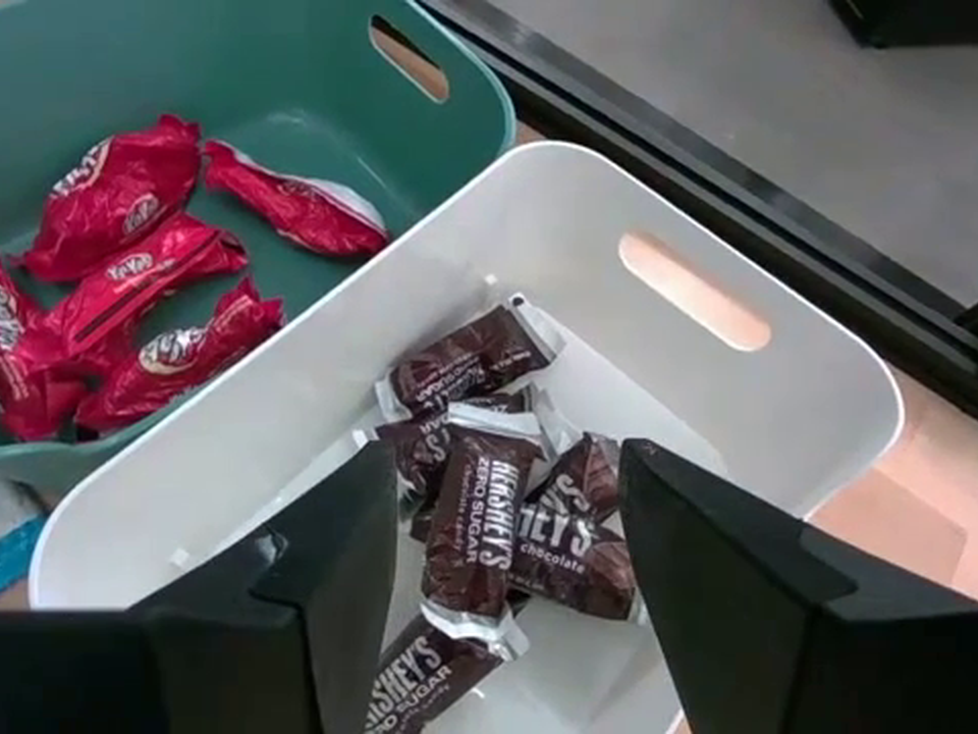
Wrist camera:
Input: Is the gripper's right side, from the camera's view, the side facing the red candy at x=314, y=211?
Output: No
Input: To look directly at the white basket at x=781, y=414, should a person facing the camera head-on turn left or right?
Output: Left
